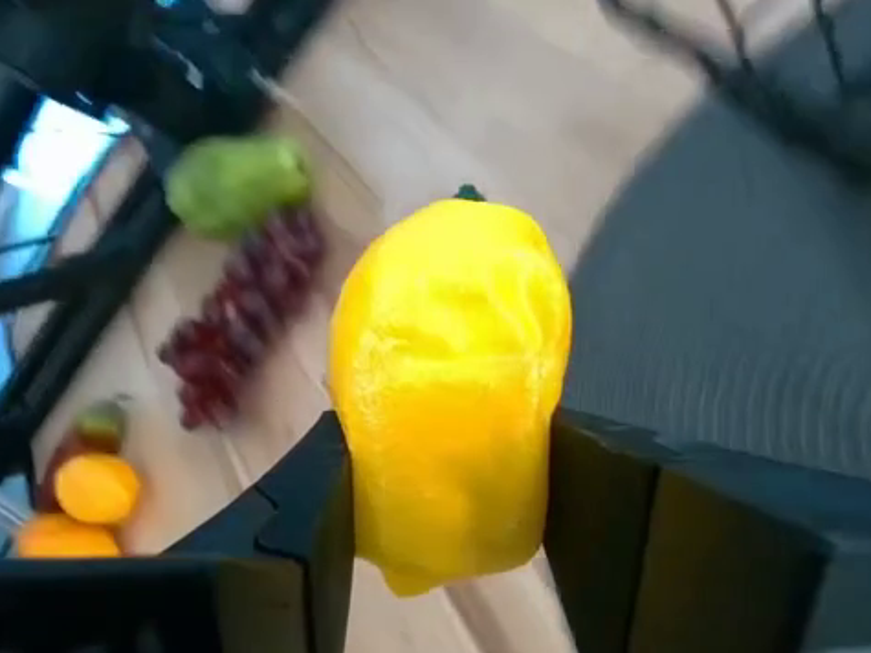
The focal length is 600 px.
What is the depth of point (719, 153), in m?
0.245
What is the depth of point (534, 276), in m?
0.093
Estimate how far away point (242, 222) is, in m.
0.389
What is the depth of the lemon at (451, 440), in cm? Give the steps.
True size ~ 6.1 cm
Edge pixels: (451, 200), (451, 580)
Size in the image = 580 - 200 = 380 px
Distance = focal length * true size / size in the image = 600 * 6.1 / 380 = 9.6 cm
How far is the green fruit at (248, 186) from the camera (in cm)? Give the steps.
True size ~ 10.1 cm
Edge pixels: (165, 191), (310, 184)
Size in the image = sqrt((310 - 165)**2 + (191 - 184)**2) = 145 px
Distance = focal length * true size / size in the image = 600 * 10.1 / 145 = 41.8 cm
